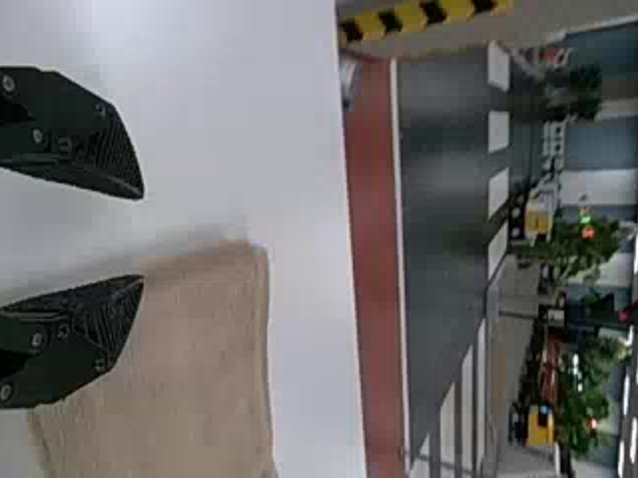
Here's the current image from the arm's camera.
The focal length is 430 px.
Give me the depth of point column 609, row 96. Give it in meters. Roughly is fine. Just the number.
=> 12.73
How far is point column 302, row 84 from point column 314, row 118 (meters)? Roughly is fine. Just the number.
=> 0.04
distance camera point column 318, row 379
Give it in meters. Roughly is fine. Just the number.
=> 0.48
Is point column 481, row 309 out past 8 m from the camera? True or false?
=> False.
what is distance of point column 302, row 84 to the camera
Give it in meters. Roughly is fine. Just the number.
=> 0.42
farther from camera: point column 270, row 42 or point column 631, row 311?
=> point column 631, row 311
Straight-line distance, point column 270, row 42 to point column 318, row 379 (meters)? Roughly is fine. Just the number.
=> 0.34
